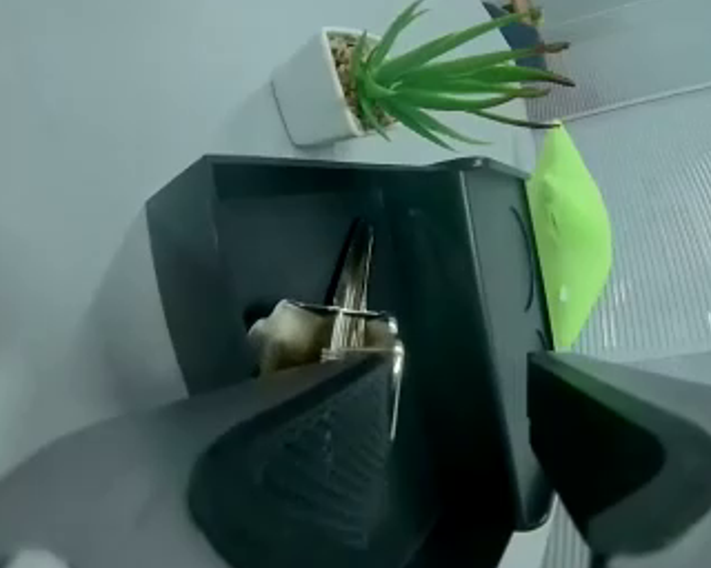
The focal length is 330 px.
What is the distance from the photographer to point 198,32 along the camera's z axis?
11.8 cm

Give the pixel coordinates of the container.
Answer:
(221, 240)

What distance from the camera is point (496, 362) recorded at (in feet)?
0.551

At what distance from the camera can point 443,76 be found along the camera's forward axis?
0.351 feet

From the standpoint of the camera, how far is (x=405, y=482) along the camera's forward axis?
18.9 cm

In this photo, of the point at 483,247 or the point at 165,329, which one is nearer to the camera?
the point at 165,329

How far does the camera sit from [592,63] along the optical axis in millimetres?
1108

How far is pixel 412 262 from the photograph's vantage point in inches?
7.28

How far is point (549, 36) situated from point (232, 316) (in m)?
2.257

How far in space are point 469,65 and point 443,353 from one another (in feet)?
0.480

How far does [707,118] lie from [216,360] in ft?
4.949

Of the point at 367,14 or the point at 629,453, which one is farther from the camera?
the point at 367,14

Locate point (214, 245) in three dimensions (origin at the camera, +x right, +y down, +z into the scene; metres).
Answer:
(-0.033, -0.008, 0.081)

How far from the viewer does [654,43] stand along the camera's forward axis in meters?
0.892

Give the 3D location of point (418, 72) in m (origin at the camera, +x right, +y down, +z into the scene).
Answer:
(0.021, -0.082, 0.112)

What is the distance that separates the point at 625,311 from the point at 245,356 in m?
1.002

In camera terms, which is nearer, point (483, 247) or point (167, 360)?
point (167, 360)

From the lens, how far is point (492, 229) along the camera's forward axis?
18.1cm
